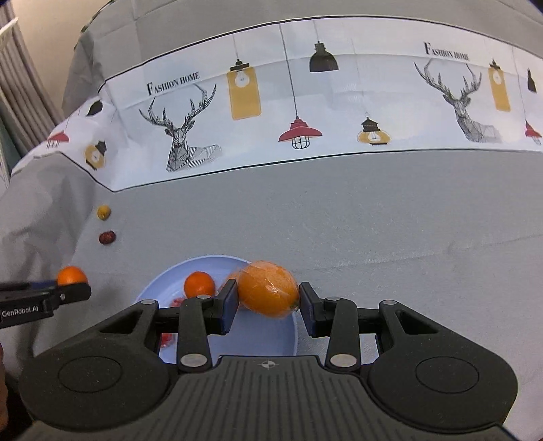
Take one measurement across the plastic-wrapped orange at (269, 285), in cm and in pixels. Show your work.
True span ≈ 2.9 cm
Edge pixels: (260, 313), (277, 265)
Apparent span = sqrt((277 - 260)^2 + (313 - 265)^2) = 51 px
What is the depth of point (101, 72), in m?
0.44
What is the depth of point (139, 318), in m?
0.08
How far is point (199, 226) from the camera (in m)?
0.37
